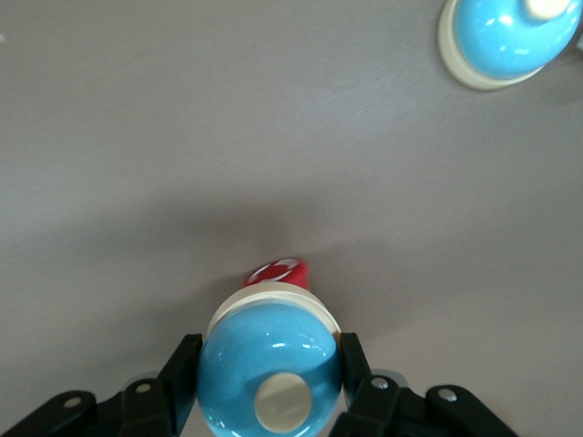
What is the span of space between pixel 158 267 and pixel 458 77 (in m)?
0.21

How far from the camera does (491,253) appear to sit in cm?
21.9

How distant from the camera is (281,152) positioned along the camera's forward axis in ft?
0.68

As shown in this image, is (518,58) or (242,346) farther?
(518,58)

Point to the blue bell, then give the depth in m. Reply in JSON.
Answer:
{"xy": [270, 368], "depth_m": 0.128}

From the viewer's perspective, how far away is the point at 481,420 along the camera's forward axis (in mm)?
93

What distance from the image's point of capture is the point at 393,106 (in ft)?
0.67

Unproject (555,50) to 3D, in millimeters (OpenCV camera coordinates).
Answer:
(130, -84, 174)

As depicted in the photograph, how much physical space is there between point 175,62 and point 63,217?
4.50 inches

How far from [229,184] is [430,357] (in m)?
0.17

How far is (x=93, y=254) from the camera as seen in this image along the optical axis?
21.5 centimetres

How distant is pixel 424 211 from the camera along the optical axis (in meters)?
0.21

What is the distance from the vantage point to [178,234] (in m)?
0.21

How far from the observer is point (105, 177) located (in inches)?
8.20

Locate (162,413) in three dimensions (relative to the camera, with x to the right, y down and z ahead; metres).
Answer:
(-0.035, 0.052, 0.094)

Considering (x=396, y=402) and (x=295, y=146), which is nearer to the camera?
(x=396, y=402)

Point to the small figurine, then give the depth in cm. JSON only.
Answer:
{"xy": [278, 271], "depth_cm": 20.9}

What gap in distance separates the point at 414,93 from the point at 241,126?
103 millimetres

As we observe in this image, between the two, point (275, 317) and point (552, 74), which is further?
point (552, 74)
